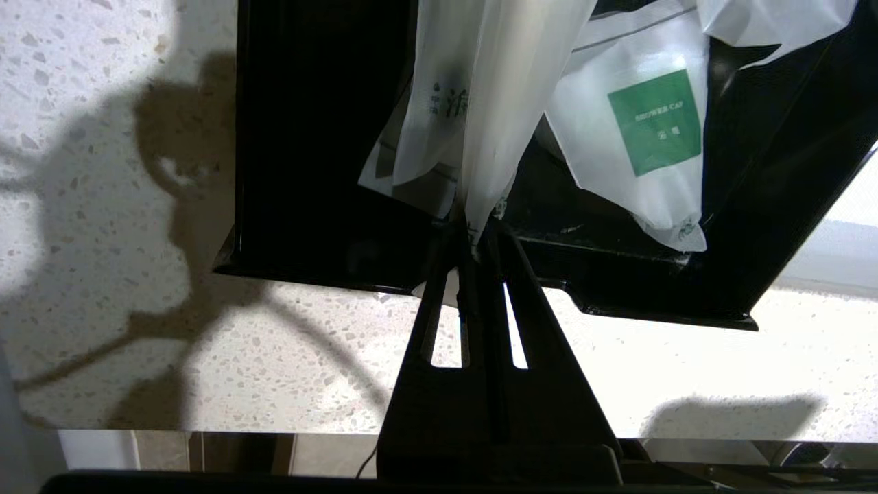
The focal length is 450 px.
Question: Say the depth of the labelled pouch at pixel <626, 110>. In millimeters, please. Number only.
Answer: 146

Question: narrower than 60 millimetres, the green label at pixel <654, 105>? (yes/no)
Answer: Yes

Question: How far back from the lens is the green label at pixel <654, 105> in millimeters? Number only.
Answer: 145

